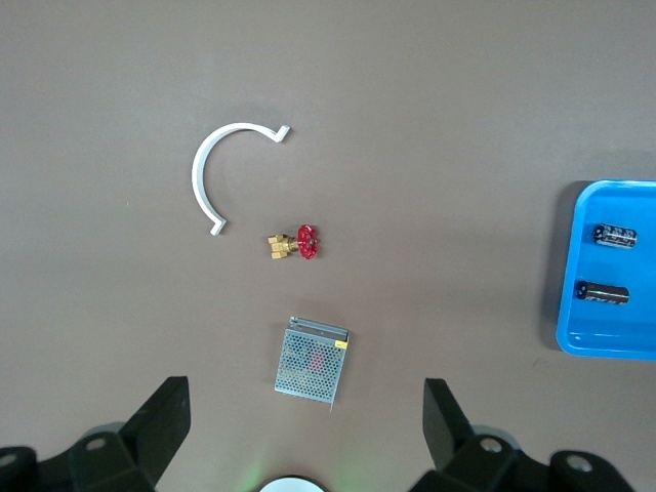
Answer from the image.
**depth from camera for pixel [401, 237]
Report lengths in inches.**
Estimated at 24.2 inches.

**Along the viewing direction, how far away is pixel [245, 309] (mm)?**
The depth is 657 millimetres.

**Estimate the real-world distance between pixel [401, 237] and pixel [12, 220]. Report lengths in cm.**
64.4 centimetres or so.

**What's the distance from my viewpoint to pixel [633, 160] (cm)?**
Roughly 56.7 centimetres from the viewpoint.

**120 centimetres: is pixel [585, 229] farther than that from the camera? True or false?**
false

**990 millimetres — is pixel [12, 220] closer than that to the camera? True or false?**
true

